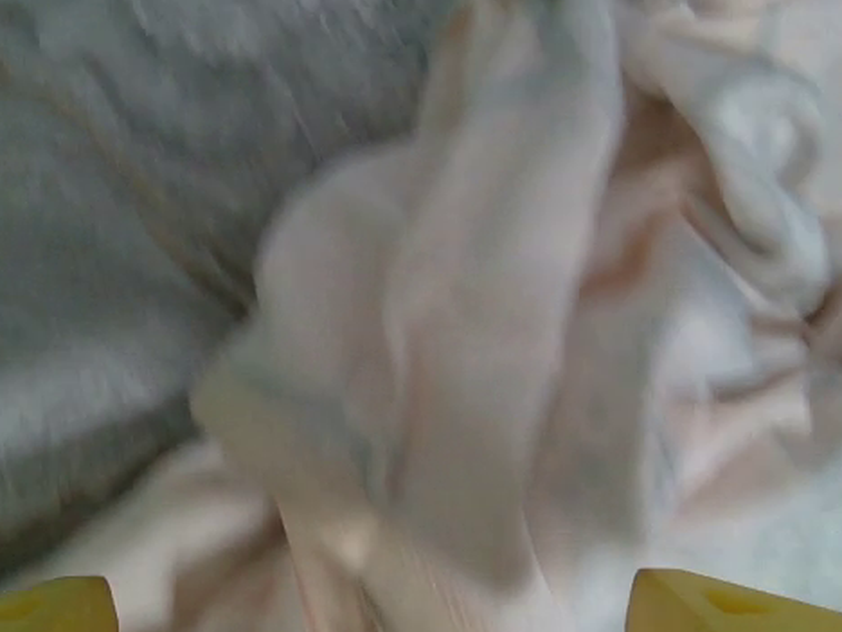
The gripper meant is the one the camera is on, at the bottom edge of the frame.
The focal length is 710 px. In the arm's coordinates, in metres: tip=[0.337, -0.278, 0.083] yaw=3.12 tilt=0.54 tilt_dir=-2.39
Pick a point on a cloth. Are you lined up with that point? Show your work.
Cloth: pixel (411, 454)
Spot straight below the gripper: (267, 505)
Error right in the image ≈ 0.015 m
Error up in the image ≈ 0.016 m
Image right, in the arm's axes = (cos(yaw), sin(yaw)) = (cos(3.12), sin(3.12)) = (-1.000, 0.022)
Image up, in the arm's axes = (-sin(yaw), cos(yaw)) = (-0.022, -1.000)
Move = error right * image right + error up * image up = 0.015 * (-1.000, 0.022) + 0.016 * (-0.022, -1.000) = (-0.015, -0.016) m
New position = tip + move = (0.337, -0.278) + (-0.015, -0.016) = (0.322, -0.294) m
Distance to move = sqrt((-0.015)^2 + (-0.016)^2) = 0.022 m
Lined up (within 0.02 m)? 0.022 >= 0.02, so no
